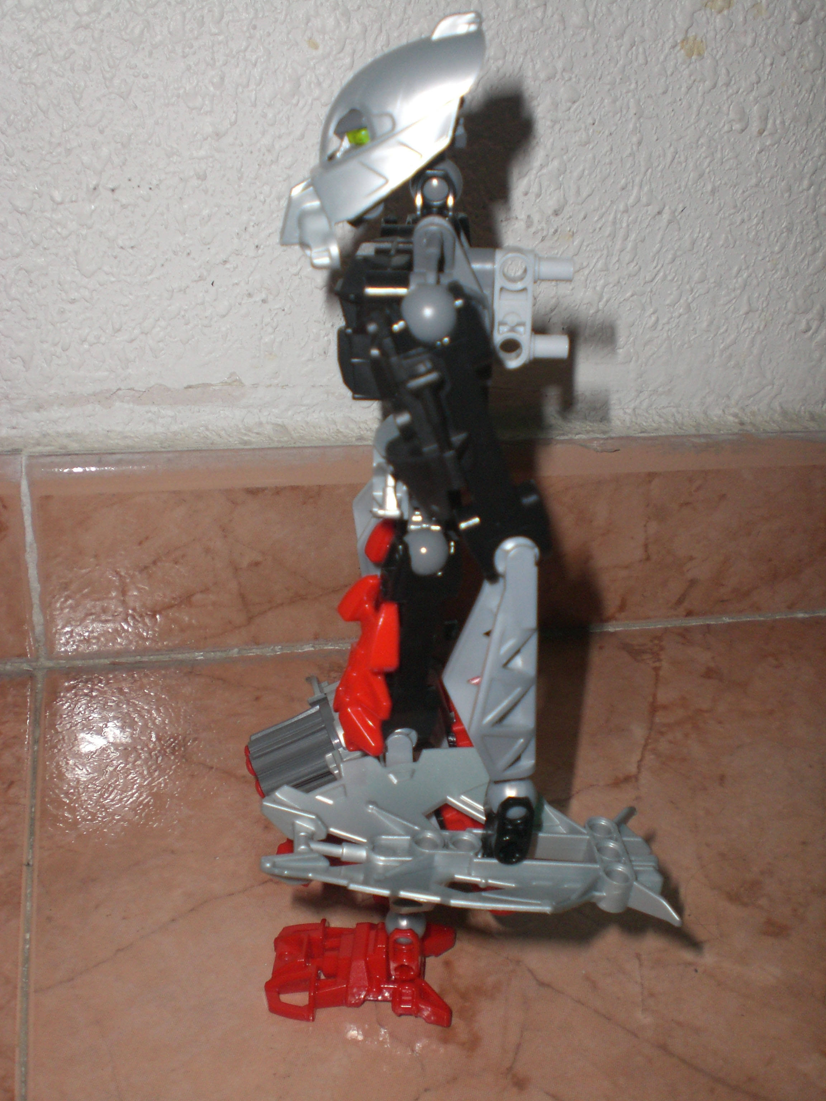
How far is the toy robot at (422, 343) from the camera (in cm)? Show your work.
Edges: (374, 59), (512, 912)
True size ~ 19.2 cm
Size in the image = sqrt((512 - 374)**2 + (912 - 59)**2) = 864 px
Focal length ~ 1210 px
Depth = focal length * true size / size in the image = 1210 * 19.2 / 864 = 26.9 cm
